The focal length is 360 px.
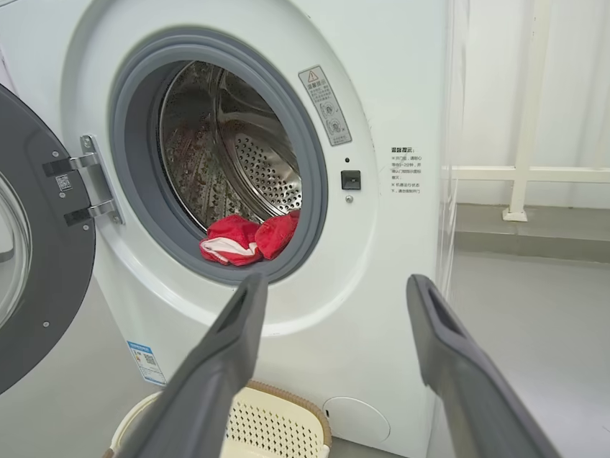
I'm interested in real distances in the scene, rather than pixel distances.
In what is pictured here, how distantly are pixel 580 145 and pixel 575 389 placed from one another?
0.747 metres

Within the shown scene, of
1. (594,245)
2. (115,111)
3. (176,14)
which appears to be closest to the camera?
(176,14)

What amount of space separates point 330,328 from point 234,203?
0.458 metres

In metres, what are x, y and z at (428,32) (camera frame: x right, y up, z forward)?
(0.102, 0.163, 0.283)

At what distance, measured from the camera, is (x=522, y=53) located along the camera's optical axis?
935 millimetres

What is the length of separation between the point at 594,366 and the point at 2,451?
1.139 meters

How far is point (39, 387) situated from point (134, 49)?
0.798 m

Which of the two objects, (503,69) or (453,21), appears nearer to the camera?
(453,21)

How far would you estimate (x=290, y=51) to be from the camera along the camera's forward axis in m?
0.353

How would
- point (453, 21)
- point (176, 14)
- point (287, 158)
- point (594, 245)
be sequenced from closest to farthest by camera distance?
point (453, 21)
point (176, 14)
point (287, 158)
point (594, 245)

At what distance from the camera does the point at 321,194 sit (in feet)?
1.350

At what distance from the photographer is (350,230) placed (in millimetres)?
415

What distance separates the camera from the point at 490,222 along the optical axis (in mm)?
1096

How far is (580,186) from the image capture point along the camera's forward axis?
3.522 ft

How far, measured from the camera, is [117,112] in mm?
480

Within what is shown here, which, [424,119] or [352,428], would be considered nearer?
[424,119]

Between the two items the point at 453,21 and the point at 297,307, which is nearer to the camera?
the point at 453,21

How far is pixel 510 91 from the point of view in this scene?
987mm

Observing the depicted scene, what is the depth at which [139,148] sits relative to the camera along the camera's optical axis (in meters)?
0.531

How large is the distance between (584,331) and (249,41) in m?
0.869

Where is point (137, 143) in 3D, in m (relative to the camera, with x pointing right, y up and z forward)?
(-0.245, 0.124, 0.522)

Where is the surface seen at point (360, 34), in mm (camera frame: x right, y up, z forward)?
(49, 172, 305)

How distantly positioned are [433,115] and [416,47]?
59 mm
